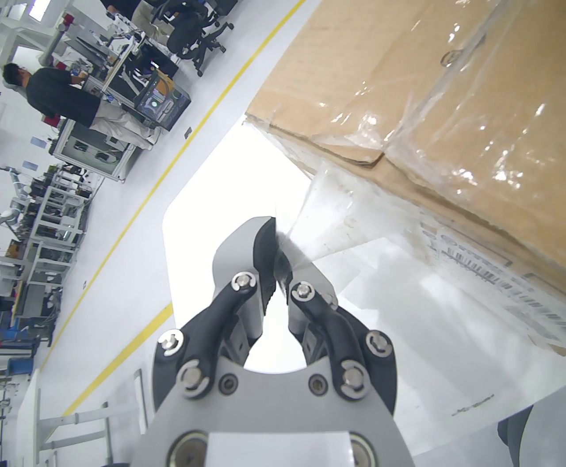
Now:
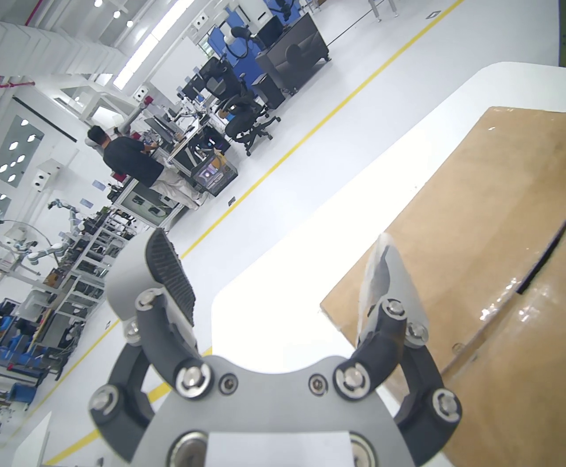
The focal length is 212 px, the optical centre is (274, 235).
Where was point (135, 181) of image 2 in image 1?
[71, 122]
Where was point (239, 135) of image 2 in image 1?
[184, 50]
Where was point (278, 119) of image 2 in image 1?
[231, 26]
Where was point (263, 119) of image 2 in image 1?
[213, 29]
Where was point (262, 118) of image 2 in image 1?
[211, 28]
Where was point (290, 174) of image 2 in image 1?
[249, 91]
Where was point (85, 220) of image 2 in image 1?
[31, 182]
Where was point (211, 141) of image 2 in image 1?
[154, 64]
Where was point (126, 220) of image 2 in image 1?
[78, 176]
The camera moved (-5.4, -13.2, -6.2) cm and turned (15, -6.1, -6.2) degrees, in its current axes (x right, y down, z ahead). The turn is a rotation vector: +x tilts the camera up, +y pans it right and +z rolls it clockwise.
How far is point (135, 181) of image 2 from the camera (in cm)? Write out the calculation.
Same point in image 1: (71, 122)
Lens distortion: too large to triangulate
Depth by eye ≈ 297.2 cm
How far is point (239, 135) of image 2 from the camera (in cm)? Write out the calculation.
Same point in image 1: (184, 50)
Lens distortion: too large to triangulate
Depth by eye ≈ 306.0 cm
